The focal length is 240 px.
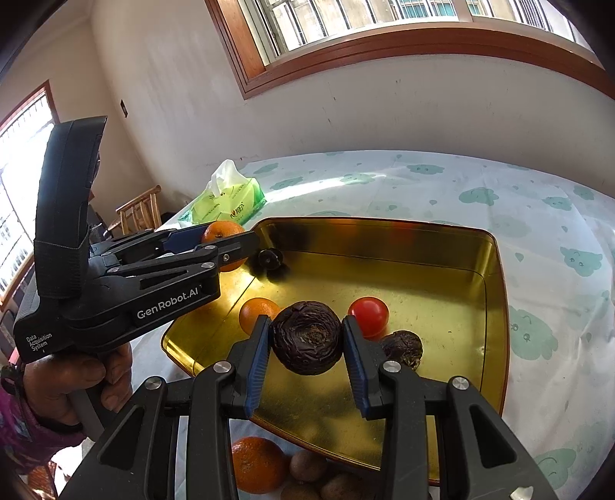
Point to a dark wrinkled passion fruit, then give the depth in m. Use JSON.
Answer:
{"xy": [306, 336], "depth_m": 0.107}

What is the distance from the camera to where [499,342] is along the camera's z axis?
94 mm

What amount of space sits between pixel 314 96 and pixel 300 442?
74.4 cm

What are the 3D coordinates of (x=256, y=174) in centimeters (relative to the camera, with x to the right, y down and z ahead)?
(-12.6, -22.0, 56.2)

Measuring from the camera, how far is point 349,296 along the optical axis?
208 millimetres

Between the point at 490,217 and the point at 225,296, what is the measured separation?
32.0 cm

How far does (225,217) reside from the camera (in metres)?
0.341

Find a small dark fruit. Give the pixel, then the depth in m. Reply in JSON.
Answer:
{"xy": [270, 259], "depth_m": 0.255}

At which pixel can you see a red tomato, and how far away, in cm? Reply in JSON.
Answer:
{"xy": [368, 315], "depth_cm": 16.0}

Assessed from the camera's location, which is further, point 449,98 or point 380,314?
point 449,98

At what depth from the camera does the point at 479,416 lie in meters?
0.047

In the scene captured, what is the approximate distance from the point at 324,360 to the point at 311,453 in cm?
6.5

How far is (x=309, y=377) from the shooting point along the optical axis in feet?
0.529

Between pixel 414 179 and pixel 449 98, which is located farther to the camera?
pixel 449 98

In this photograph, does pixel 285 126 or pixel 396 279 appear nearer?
pixel 396 279

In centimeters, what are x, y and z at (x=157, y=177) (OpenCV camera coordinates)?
(-153.9, -87.1, 197.3)

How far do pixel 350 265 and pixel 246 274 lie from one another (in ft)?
0.372

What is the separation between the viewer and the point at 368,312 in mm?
161

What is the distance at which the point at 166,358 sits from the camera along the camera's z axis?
0.210 meters

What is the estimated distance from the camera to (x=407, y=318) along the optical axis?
0.173 m
